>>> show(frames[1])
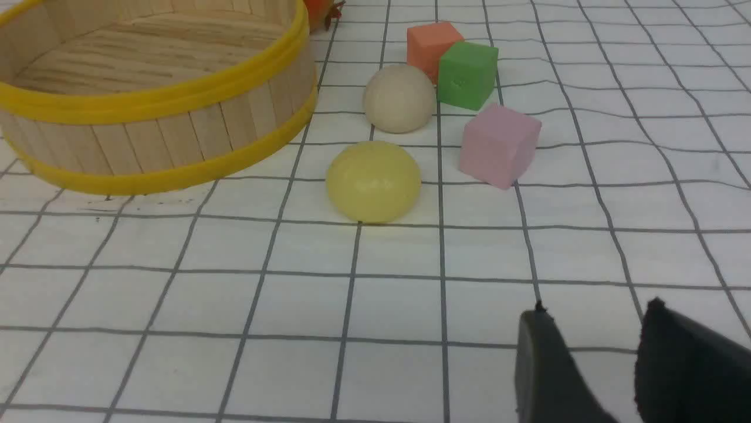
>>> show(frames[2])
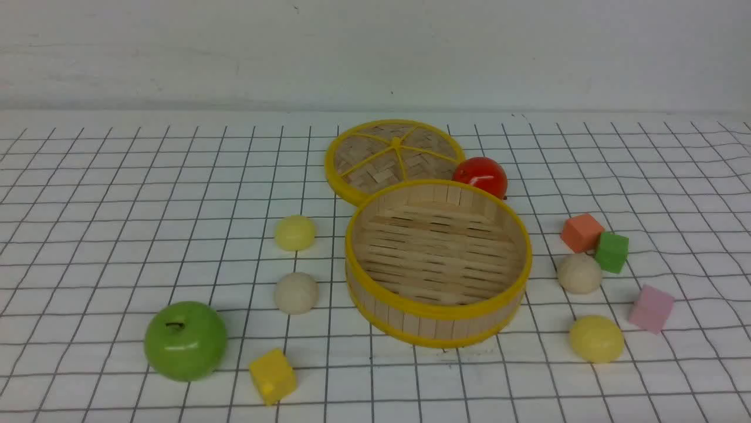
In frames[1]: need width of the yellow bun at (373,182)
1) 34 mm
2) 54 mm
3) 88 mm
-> 2
